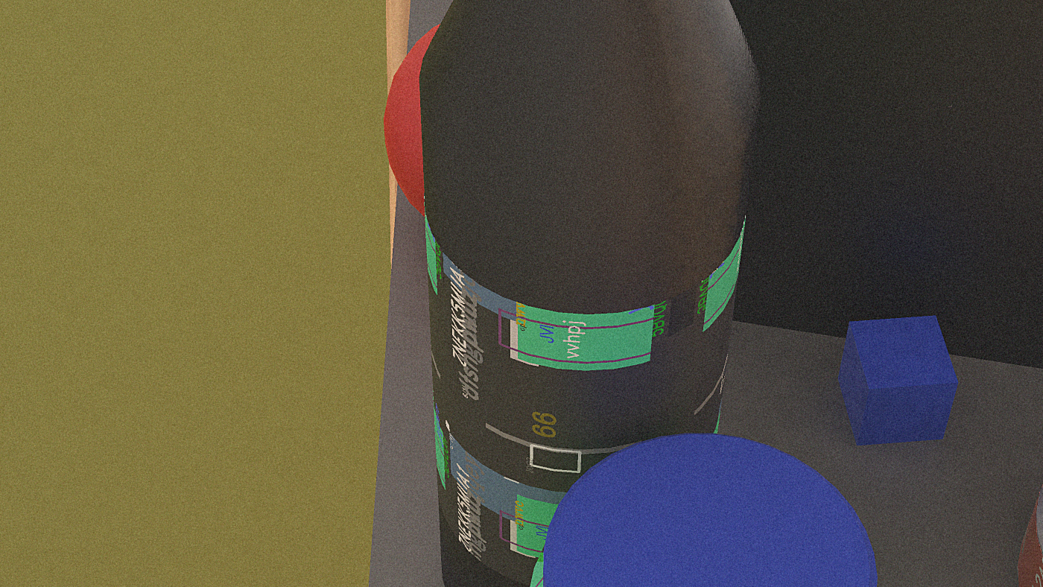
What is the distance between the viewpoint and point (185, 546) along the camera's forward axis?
149.7cm

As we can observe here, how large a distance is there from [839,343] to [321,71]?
1.339 metres

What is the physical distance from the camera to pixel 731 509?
43.1 cm

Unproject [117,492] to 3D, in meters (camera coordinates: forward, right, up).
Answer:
(1.533, -0.331, -0.163)

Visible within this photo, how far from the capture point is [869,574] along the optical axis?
0.419m

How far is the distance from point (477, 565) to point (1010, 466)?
0.585ft

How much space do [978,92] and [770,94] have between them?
59 millimetres

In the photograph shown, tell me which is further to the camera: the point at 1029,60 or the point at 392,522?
the point at 392,522

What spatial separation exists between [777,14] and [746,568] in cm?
17.5

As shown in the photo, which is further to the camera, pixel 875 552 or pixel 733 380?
pixel 733 380

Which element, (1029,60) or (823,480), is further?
(1029,60)

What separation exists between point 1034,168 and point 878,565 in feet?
0.409

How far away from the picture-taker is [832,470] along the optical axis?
22.68 inches

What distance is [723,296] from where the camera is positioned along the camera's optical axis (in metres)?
0.439

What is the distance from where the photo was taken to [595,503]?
43.2cm

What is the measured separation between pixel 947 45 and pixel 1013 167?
49 mm

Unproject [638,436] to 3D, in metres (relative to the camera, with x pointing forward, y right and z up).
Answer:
(0.453, 0.028, -0.034)

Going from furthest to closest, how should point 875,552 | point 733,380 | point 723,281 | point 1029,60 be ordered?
point 733,380 → point 875,552 → point 1029,60 → point 723,281

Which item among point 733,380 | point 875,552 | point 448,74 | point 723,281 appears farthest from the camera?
point 733,380

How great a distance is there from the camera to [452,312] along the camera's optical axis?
441 mm

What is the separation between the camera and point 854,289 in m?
0.596

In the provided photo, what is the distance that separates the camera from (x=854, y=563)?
421mm

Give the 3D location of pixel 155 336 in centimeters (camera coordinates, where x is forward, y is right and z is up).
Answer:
(164.9, -32.2, -3.8)
